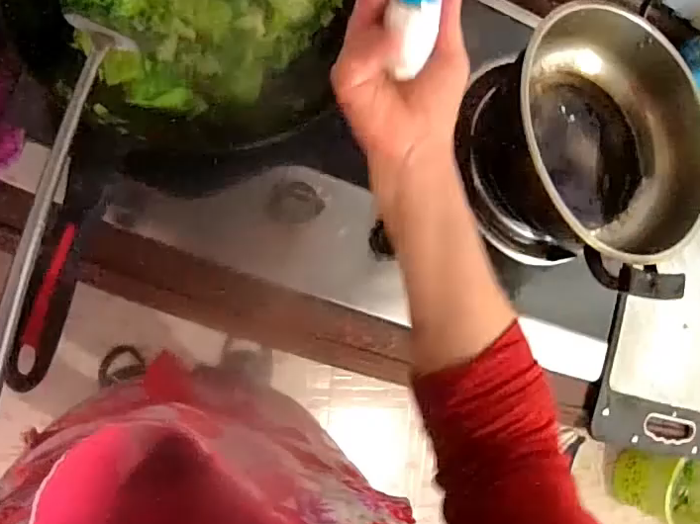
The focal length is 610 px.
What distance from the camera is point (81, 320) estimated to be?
1338 millimetres

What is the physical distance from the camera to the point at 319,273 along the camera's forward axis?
60.4 cm

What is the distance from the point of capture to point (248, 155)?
0.552m

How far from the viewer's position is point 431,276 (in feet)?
1.242

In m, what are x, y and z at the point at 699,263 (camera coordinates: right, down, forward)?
(0.489, 0.018, 0.748)

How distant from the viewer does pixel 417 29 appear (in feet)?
1.068

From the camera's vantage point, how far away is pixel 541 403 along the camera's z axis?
0.373m

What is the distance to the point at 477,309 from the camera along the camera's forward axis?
38.5 cm

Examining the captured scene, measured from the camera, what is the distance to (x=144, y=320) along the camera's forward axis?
4.661 feet

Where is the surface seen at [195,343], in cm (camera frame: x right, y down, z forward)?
(-36.5, 20.0, 142.5)

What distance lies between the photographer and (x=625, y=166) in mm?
676
